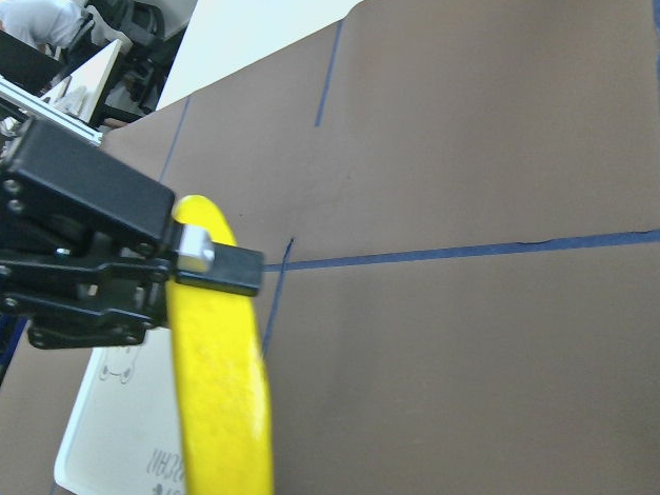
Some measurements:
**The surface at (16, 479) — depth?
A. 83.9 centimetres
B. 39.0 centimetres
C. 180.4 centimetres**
A. 83.9 centimetres

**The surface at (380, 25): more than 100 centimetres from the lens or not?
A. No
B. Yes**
A. No

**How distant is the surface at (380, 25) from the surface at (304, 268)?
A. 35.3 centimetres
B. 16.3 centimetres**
A. 35.3 centimetres

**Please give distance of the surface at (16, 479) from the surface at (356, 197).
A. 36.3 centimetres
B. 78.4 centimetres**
B. 78.4 centimetres

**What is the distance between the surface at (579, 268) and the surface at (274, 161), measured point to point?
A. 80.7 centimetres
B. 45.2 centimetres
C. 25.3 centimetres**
B. 45.2 centimetres

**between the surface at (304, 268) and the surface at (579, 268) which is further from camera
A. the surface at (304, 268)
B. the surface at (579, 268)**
A. the surface at (304, 268)

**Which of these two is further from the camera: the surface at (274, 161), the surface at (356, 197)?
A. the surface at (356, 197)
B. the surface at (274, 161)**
B. the surface at (274, 161)

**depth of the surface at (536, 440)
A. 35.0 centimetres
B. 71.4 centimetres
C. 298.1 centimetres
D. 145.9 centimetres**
A. 35.0 centimetres

